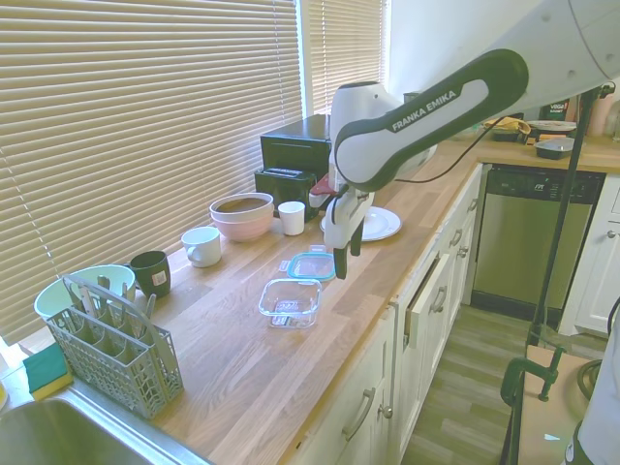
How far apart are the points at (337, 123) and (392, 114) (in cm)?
16.1
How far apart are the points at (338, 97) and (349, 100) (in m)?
0.024
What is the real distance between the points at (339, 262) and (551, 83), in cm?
44.5
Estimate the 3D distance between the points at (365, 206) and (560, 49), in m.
0.427
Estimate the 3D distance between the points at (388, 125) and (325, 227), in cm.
22.7
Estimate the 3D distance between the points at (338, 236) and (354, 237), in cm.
16.3
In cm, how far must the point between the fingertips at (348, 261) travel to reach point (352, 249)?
4.1
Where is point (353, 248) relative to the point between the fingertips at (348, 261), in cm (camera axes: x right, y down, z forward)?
1.3, -2.5, 3.0
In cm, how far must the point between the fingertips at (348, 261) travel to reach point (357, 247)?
4.3
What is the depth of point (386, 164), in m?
0.503
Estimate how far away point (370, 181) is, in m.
0.527
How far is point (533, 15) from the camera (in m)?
0.400
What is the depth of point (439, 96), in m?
0.437
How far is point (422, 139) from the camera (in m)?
0.464
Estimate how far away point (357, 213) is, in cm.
71.7
